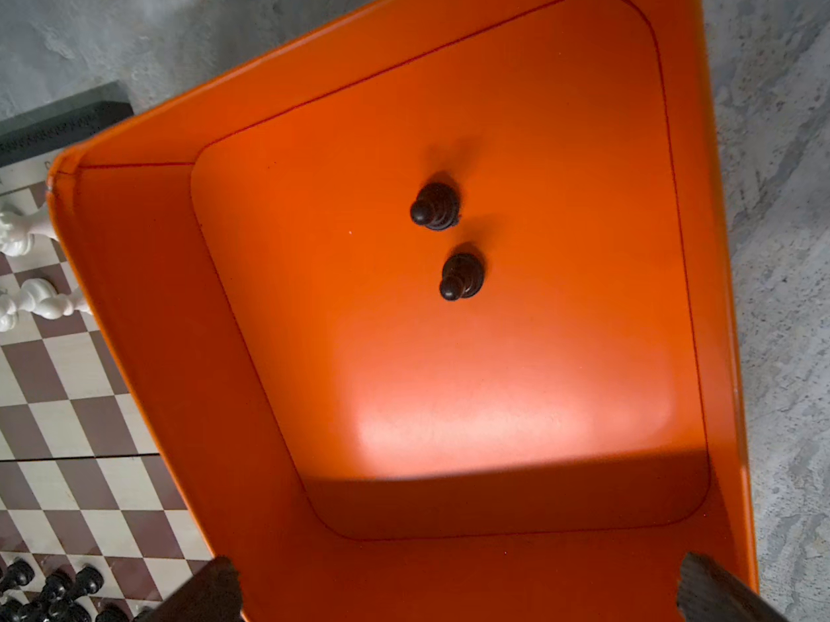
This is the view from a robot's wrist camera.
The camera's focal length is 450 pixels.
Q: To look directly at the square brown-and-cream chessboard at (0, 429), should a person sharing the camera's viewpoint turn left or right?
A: Left
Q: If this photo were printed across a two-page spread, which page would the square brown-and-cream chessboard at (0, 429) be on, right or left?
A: Left
